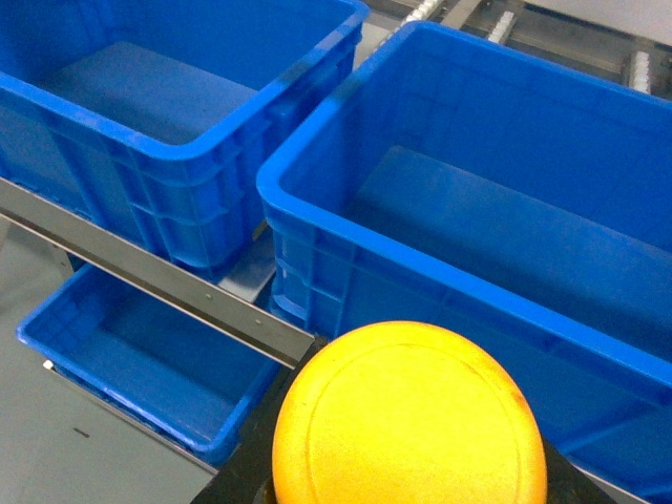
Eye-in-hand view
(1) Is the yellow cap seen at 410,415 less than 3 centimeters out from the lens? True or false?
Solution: false
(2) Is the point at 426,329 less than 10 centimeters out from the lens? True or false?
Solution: true
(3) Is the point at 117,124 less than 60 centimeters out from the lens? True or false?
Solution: true
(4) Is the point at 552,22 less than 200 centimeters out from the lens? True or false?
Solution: true
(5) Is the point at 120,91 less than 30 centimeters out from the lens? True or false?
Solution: false
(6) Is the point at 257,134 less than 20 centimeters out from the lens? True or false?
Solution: false
